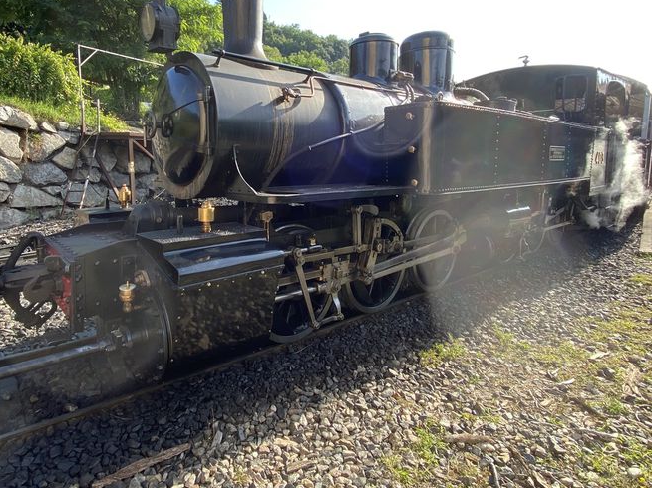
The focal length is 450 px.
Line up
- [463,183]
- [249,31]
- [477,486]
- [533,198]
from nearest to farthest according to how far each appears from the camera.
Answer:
[477,486] → [249,31] → [463,183] → [533,198]

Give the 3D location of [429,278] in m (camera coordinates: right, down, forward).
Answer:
(1.12, 0.35, 5.19)

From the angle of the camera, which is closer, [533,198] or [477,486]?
[477,486]

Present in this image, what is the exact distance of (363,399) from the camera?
10.4 ft

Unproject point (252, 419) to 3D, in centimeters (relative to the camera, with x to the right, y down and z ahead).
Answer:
(-47, 108, 287)

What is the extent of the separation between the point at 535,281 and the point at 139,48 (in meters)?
13.5

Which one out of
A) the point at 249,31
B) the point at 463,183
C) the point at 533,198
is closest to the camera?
the point at 249,31

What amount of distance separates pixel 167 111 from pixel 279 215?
3.93 ft

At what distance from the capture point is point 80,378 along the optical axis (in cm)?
319

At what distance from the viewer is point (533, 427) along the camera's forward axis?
3.00 m

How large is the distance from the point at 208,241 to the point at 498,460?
81.1 inches

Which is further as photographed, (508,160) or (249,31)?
(508,160)

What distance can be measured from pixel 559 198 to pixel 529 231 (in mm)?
1616

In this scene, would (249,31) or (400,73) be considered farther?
(400,73)

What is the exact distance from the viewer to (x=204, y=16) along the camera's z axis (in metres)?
14.5

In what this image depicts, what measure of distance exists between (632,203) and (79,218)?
35.3ft

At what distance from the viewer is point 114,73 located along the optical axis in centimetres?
1339

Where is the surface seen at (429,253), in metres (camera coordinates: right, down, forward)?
(1.03, 0.07, 4.74)

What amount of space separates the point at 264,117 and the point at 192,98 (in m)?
0.54

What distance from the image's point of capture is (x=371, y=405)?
10.2 ft

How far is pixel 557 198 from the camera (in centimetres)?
760

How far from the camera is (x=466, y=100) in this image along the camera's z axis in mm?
5415

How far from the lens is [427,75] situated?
19.0 feet
